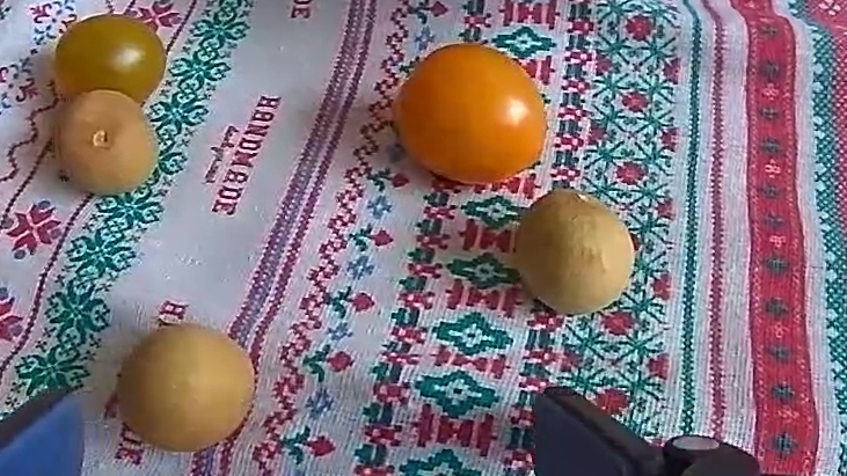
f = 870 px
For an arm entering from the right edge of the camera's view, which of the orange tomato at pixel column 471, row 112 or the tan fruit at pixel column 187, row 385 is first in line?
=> the orange tomato
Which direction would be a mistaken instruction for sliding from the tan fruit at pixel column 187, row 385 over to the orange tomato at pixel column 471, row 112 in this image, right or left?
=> left
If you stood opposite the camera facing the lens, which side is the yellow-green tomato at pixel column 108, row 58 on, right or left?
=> right
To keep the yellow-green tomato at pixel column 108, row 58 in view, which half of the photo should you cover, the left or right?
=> right
